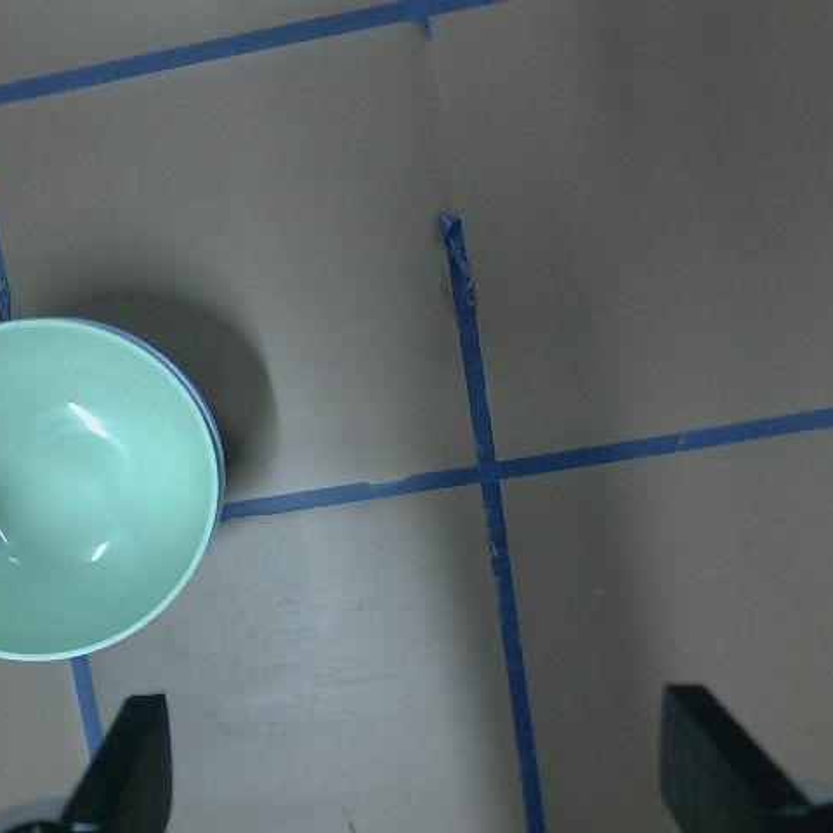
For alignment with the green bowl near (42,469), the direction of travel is left.
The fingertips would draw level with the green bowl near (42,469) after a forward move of 26.4 cm.
